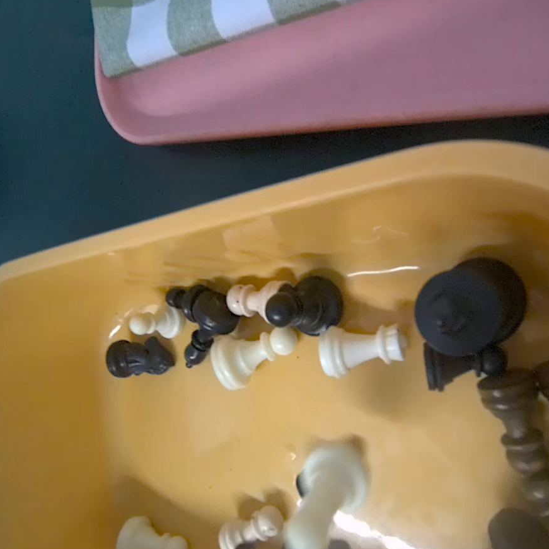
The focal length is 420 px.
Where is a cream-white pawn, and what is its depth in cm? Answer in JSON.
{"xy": [138, 542], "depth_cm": 21.0}
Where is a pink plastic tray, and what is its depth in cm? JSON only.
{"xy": [516, 34], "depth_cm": 12.1}
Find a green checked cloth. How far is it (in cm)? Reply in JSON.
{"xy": [171, 6], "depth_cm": 17.2}
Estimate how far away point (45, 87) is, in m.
0.256
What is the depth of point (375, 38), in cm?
14.3
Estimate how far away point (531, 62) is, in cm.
11.9
